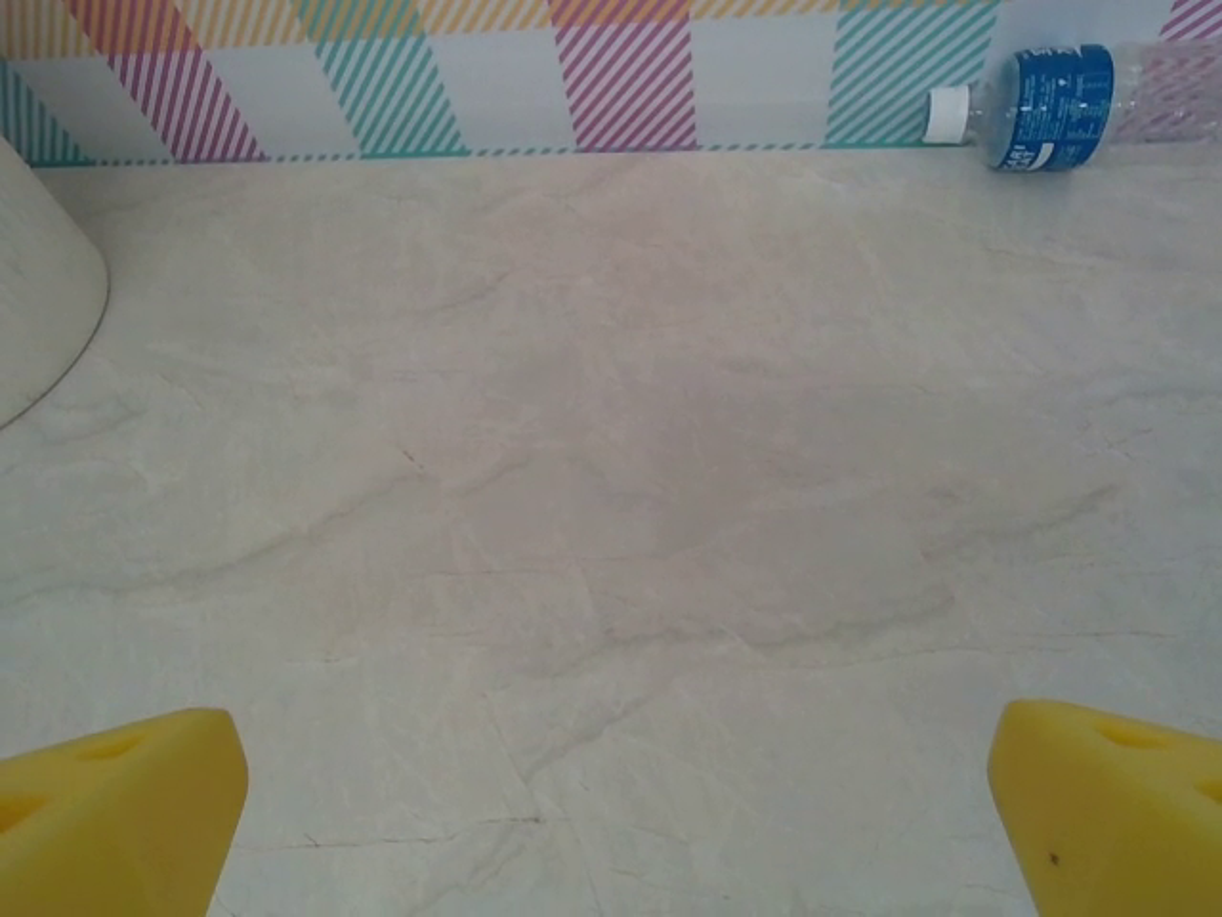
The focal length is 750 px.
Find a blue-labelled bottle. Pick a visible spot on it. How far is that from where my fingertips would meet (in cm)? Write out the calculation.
Where the fingertips would meet: pixel (614, 744), depth ≈ 9.3 cm
Blue-labelled bottle: pixel (1047, 100), depth ≈ 40.4 cm
Forward = object depth - fingertip depth = 40.4 - 9.3 = 31.1 cm
Right of the fingertips ≈ 24.0 cm
Down from the fingertips ≈ -23.1 cm
Straight-line distance = √(forward² + right² + down²) = √(31.1² + 24.0² + (-23.1)²) = 45.6 cm
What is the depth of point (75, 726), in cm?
36.0
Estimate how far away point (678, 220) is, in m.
0.477
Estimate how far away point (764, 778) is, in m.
0.303
